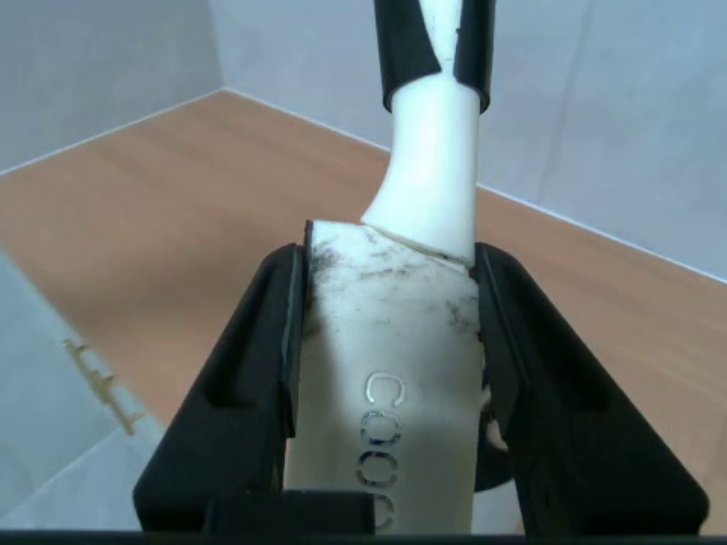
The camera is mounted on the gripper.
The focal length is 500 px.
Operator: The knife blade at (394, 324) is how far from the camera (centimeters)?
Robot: Looking through the camera, the knife blade at (394, 324) is about 11.3 cm away.
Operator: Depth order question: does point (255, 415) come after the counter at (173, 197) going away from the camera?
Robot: no
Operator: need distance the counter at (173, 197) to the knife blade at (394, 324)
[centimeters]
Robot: In the real scene, the counter at (173, 197) and the knife blade at (394, 324) are separated by 78.6 cm, point to point.
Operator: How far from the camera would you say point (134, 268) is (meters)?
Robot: The camera sees point (134, 268) at a depth of 0.684 m.
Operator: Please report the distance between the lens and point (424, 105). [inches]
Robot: In this image, the depth of point (424, 105) is roughly 4.8 in.
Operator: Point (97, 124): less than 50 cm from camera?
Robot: no
